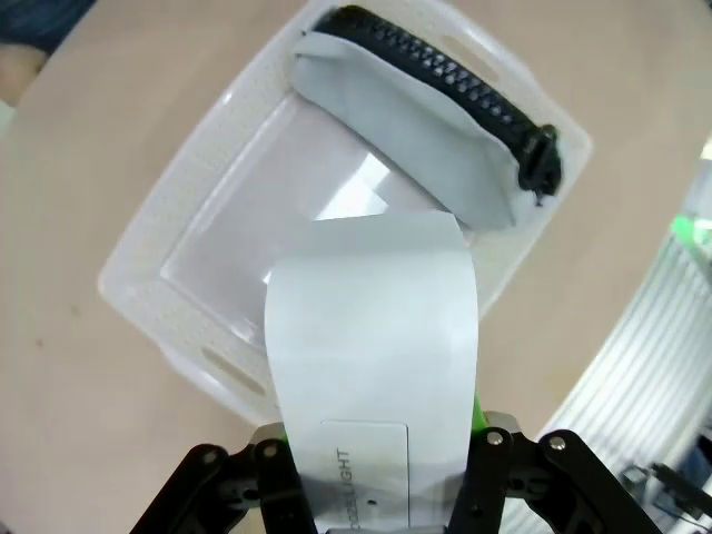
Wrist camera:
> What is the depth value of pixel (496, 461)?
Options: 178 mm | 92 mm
92 mm
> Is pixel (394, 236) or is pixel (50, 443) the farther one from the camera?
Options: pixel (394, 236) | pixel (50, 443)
pixel (50, 443)
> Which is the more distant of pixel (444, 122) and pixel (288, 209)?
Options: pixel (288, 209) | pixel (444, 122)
pixel (288, 209)
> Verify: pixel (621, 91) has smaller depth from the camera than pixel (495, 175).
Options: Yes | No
No
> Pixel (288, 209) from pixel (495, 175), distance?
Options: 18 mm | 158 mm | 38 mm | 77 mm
158 mm
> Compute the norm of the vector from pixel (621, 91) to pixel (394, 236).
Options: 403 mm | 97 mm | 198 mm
403 mm
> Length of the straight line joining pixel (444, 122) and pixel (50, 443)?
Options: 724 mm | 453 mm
453 mm
